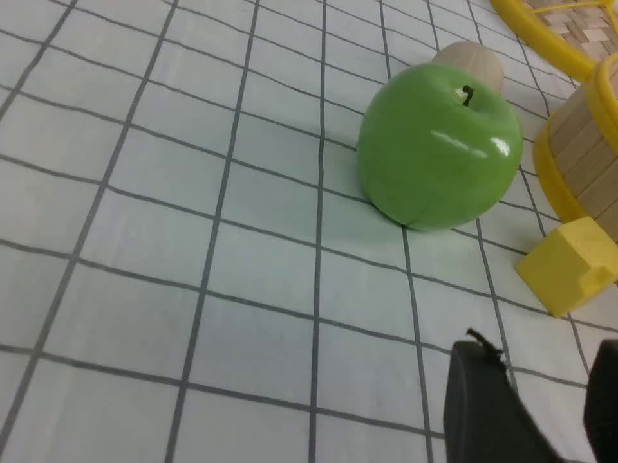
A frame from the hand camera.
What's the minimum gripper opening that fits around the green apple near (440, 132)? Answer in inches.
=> Probably around 3.0in.
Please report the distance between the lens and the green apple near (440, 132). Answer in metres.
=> It's about 0.259m away.
